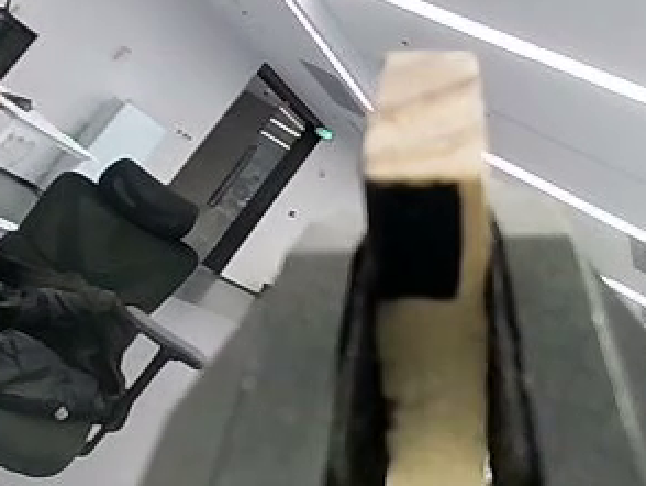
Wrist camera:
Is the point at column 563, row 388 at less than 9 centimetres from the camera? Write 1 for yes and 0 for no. 1
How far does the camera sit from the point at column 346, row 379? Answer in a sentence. From the lens, the point at column 346, row 379 is about 6.2 centimetres away.
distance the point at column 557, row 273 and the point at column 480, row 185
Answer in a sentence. A straight line from the point at column 557, row 273 to the point at column 480, row 185 would be 1.2 centimetres long.
